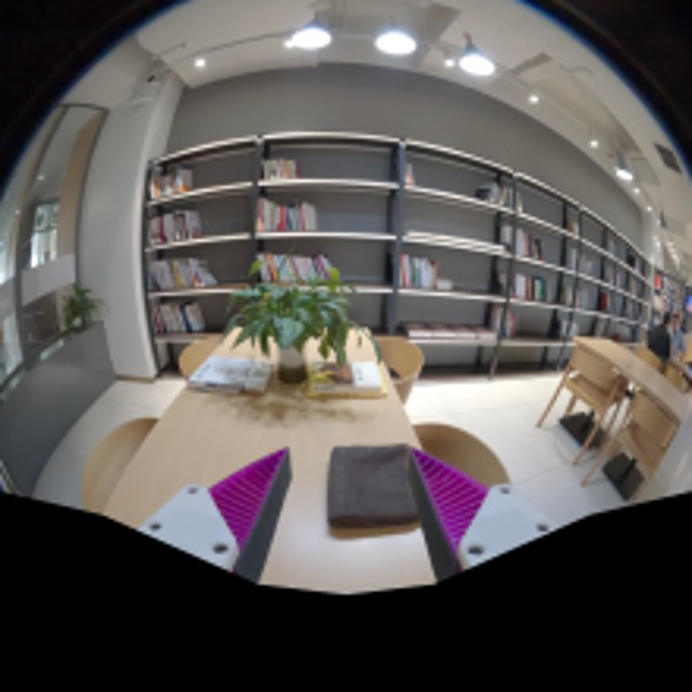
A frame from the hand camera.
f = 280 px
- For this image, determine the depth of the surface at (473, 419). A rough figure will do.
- 188 cm
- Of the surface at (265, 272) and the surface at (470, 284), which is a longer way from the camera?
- The surface at (470, 284)
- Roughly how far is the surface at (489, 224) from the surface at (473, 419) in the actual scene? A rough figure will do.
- 176 cm
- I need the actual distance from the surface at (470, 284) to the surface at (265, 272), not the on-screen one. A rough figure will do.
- 184 cm
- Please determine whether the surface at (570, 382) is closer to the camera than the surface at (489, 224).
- Yes
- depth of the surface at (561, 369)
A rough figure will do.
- 263 cm
